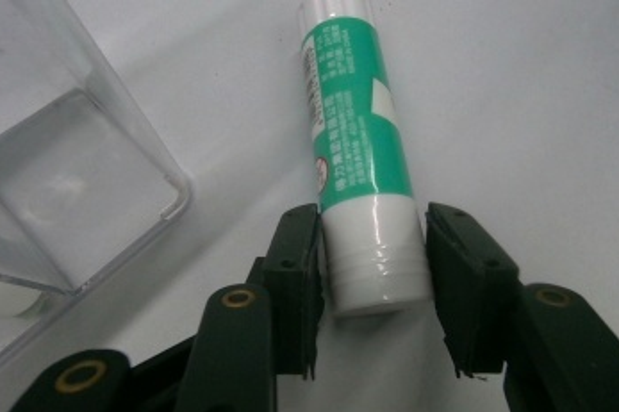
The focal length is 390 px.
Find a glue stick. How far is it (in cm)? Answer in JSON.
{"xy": [379, 273], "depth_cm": 8.2}
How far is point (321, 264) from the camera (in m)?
0.098
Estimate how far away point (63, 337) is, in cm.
10.1
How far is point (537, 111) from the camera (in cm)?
13.5
